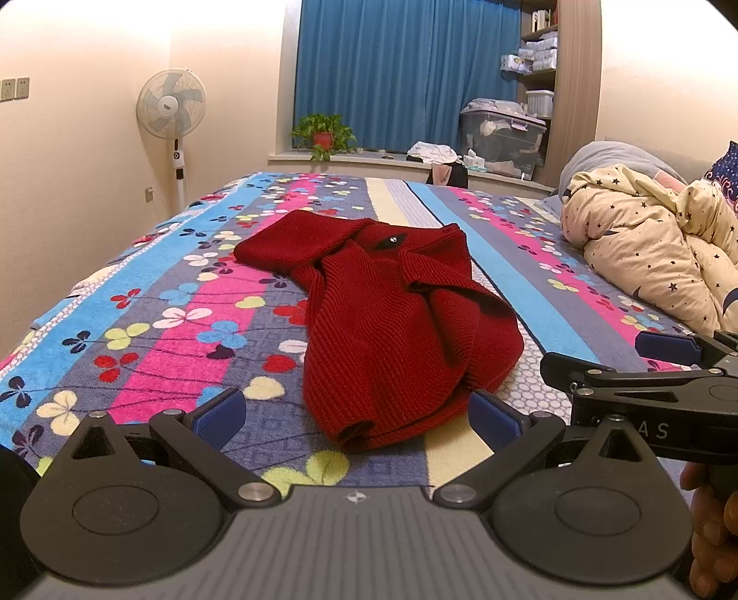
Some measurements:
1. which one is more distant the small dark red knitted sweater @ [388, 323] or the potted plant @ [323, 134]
The potted plant is the farther one.
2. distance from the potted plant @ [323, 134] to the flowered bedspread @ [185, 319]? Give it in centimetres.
205.9 centimeters
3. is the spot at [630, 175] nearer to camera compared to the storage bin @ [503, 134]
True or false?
true
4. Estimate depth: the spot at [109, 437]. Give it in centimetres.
The camera is 6.7 centimeters from the spot at [109, 437].
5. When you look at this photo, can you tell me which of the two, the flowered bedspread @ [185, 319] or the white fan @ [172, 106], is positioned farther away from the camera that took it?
The white fan, it's more distant.
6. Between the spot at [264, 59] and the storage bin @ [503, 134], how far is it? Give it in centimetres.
Just about 166.0 centimeters.
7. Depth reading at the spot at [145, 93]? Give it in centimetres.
That's 140.7 centimeters.
